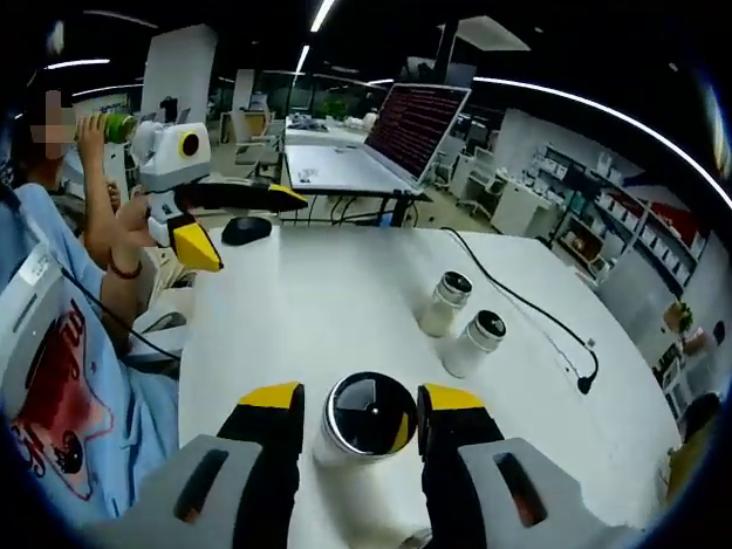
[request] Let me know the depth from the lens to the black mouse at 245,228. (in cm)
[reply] The depth is 41.6 cm.
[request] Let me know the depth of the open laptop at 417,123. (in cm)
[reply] The depth is 48.6 cm.
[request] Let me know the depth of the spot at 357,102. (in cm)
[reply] The depth is 436.3 cm.
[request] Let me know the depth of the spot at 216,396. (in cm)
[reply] The depth is 20.4 cm.
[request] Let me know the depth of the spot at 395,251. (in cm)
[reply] The depth is 51.9 cm.
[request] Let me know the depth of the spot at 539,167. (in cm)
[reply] The depth is 387.1 cm.
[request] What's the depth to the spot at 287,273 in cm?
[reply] About 38.8 cm from the camera.
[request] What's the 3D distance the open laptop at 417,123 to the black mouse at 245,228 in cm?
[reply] I'd say 43.8 cm.
